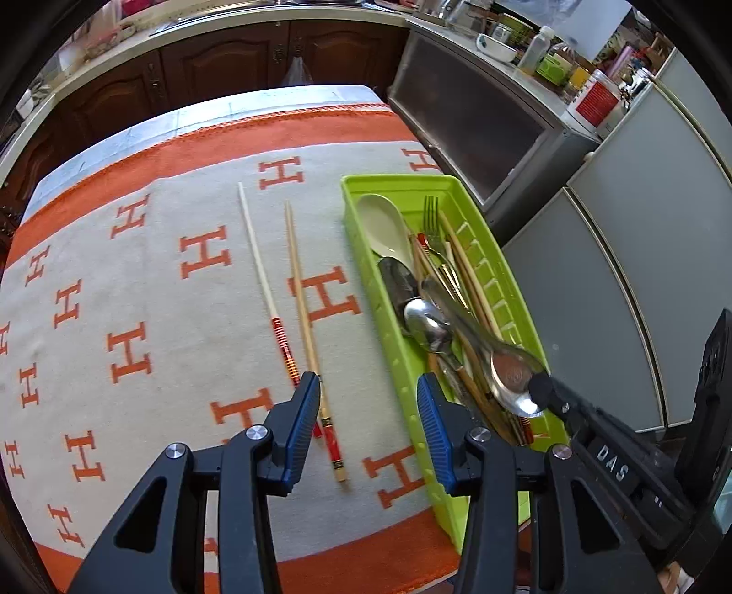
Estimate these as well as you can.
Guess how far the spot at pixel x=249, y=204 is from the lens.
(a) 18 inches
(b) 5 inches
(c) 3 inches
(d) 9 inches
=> d
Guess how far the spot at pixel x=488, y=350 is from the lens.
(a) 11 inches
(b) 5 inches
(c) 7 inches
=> c
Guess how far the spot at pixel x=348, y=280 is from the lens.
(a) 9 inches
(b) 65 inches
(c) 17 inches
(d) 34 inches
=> a
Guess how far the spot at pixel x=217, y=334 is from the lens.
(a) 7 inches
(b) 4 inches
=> a
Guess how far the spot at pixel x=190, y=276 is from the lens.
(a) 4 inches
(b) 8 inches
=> b
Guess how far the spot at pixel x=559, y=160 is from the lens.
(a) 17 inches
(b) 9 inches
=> a
